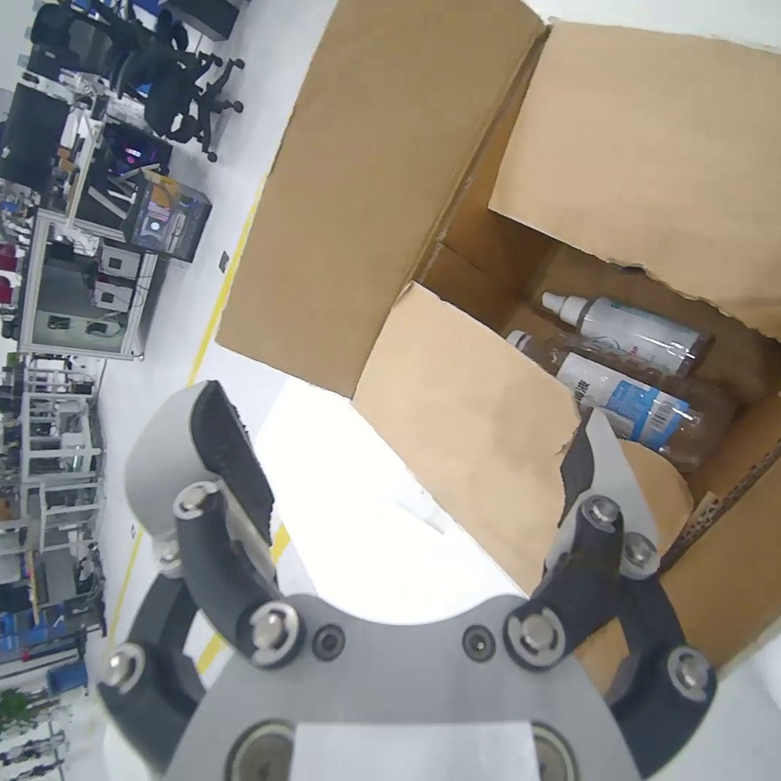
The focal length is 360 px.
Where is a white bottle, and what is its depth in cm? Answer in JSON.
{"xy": [655, 340], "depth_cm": 27.4}
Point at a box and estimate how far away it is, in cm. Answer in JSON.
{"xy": [379, 283], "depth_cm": 27.1}
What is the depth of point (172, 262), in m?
2.815
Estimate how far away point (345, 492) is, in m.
0.545
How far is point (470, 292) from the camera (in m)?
0.310
